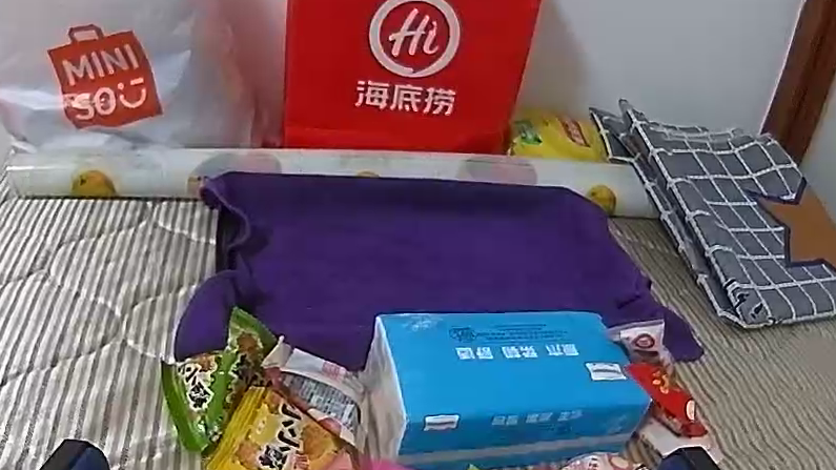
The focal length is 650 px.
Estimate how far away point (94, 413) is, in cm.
36.4
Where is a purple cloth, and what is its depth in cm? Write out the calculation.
Pixel: (314, 252)
Edges: (218, 267), (649, 285)
Size in pixels = √((649 − 218)² + (285 − 267)²) = 431 px
Real size ≈ 34.4 cm
Distance = focal length × real size / size in pixels = 650 × 34.4 / 431 = 51.9 cm
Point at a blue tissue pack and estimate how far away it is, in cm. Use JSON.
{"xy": [489, 390], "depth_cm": 35.0}
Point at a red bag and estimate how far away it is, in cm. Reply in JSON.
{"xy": [413, 5], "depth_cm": 56.0}
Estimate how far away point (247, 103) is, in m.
0.615
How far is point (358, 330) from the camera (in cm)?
40.9
